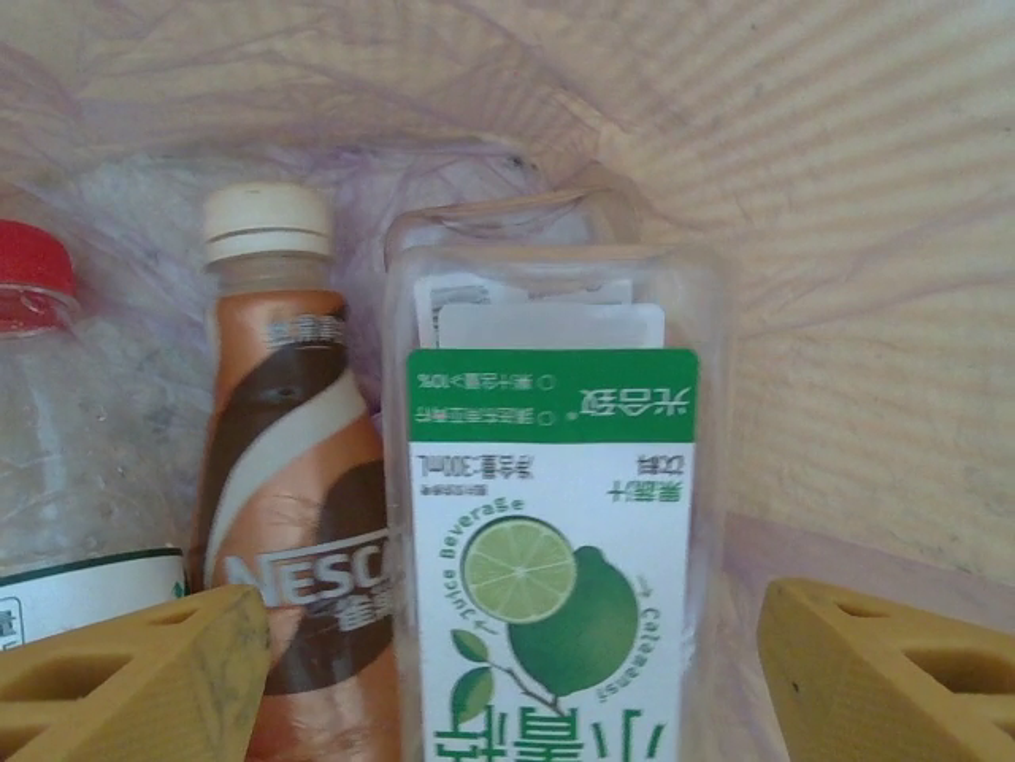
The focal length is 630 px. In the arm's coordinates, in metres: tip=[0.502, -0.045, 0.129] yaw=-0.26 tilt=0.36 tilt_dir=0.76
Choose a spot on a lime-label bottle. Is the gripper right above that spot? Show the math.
Lime-label bottle: pixel (547, 524)
Where the gripper would land: (491, 559)
Error right in the image ≈ 0.010 m
Error up in the image ≈ 0.007 m
Image right, in the arm's axes = (cos(yaw), sin(yaw)) = (cos(-0.26), sin(-0.26)) = (0.966, -0.257)
Image up, in the arm's axes = (-sin(yaw), cos(yaw)) = (0.257, 0.966)
Move = error right · image right + error up · image up = 0.010 · (0.966, -0.257) + 0.007 · (0.257, 0.966) = (0.011, 0.004) m
Target = tip + move = (0.502, -0.045) + (0.011, 0.004) = (0.513, -0.041) m
Length of the move = √(0.011² + 0.004²) = 0.012 m
Lined up (within 0.02 m)? 0.012 < 0.02, so yes
